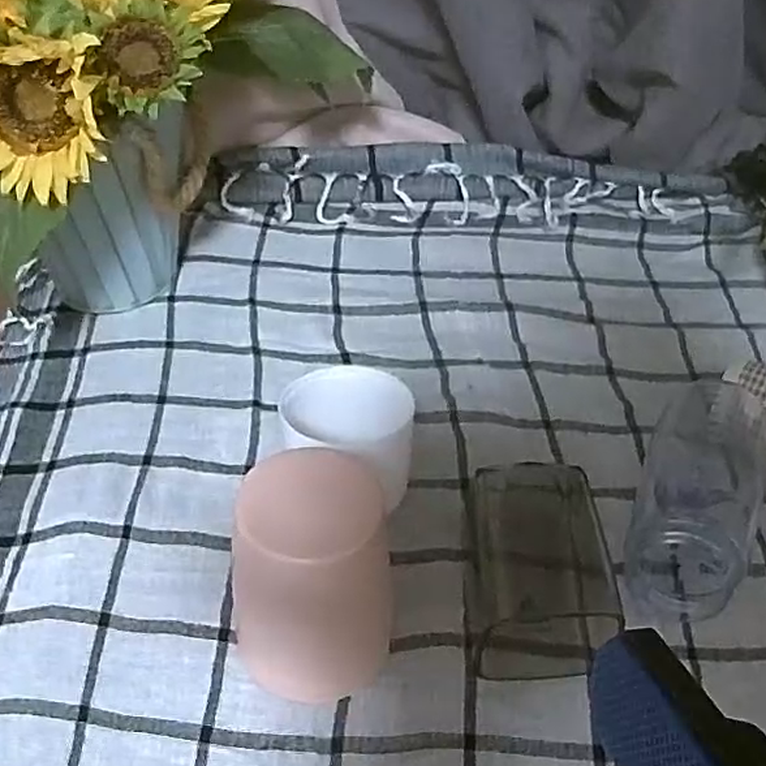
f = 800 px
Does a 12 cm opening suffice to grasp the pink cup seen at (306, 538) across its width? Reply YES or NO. YES
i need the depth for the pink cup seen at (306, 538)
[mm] 290
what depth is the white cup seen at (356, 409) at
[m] 0.400
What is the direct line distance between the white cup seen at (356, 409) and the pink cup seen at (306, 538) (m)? 0.124
